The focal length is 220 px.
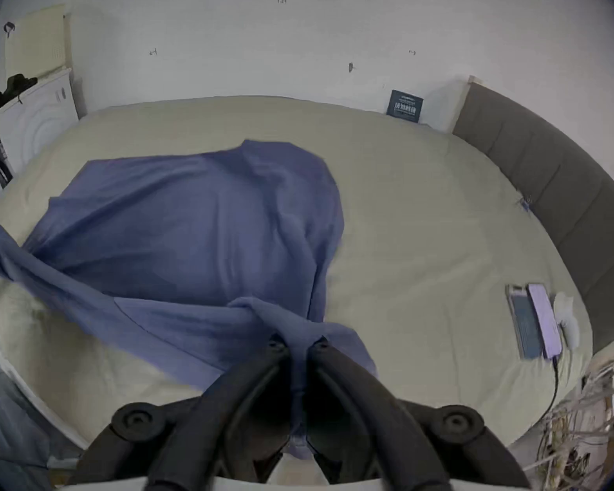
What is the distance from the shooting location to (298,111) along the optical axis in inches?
27.62

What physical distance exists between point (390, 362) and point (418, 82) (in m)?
1.157

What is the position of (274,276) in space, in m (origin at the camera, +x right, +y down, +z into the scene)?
(-0.039, 0.037, 0.261)

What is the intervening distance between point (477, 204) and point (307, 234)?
0.440 m

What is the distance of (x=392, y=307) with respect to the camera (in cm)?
26.2

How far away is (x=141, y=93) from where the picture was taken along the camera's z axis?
777 mm

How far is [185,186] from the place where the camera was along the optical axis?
1.084 feet

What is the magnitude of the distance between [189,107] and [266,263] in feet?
2.639

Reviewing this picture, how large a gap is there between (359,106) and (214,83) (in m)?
0.705

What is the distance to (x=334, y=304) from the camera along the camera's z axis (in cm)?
25.8

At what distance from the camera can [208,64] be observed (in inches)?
28.81

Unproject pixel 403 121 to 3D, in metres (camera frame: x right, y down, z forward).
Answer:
(0.426, -0.537, 0.820)

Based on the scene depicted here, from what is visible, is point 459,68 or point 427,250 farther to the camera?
point 459,68

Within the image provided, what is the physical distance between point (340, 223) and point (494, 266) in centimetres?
31.4

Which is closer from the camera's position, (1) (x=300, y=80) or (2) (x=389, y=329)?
(2) (x=389, y=329)

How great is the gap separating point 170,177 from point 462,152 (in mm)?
917

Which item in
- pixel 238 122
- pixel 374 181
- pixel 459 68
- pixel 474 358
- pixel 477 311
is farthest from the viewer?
pixel 459 68

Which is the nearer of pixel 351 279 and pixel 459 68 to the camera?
pixel 351 279

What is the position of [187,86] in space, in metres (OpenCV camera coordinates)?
(-0.582, -0.770, 0.798)

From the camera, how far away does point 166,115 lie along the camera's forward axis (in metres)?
0.614

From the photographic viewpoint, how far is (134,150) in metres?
0.426

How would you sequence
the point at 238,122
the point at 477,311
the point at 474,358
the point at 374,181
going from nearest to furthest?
the point at 474,358
the point at 477,311
the point at 374,181
the point at 238,122

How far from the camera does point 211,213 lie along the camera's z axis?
29.6 centimetres
